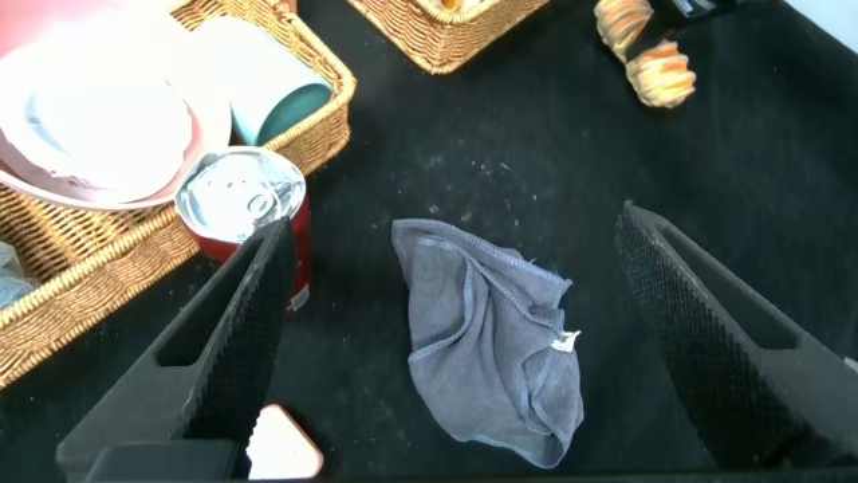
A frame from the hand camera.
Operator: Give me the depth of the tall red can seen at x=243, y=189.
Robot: 20.2 cm.
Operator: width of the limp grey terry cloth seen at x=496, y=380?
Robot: Just about 11.6 cm.
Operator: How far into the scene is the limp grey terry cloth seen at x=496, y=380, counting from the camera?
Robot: 30.2 cm.
